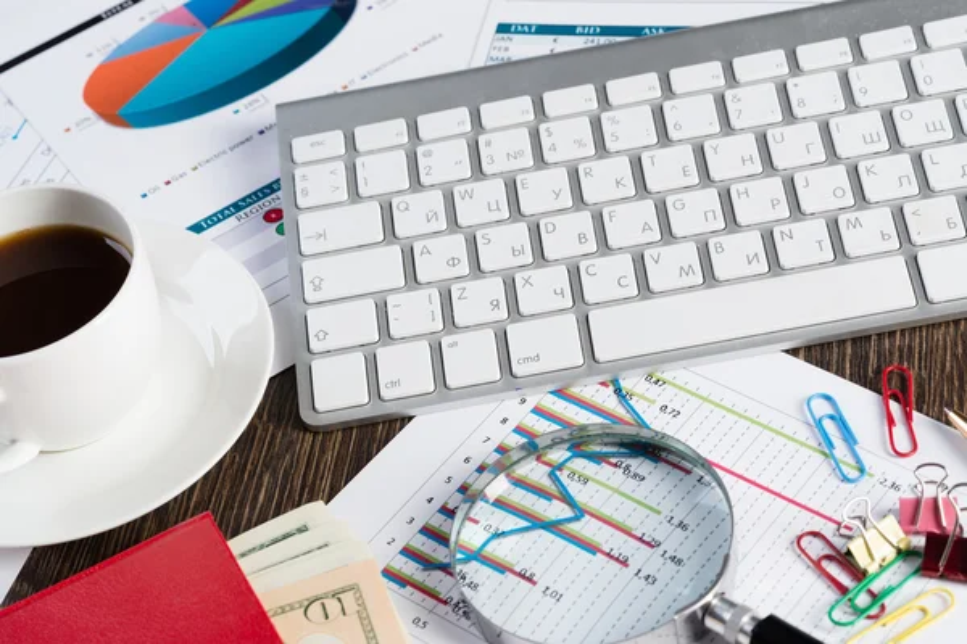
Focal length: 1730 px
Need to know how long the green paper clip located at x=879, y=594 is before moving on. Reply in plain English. 2.8 cm end to end.
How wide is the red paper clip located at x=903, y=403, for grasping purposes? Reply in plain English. Looks like 0.8 cm.
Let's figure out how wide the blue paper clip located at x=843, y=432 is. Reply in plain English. Roughly 0.8 cm.
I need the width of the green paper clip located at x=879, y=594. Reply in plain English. It's about 0.7 cm across.
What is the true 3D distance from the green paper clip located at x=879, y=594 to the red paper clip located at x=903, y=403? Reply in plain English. They're about 6.0 cm apart.
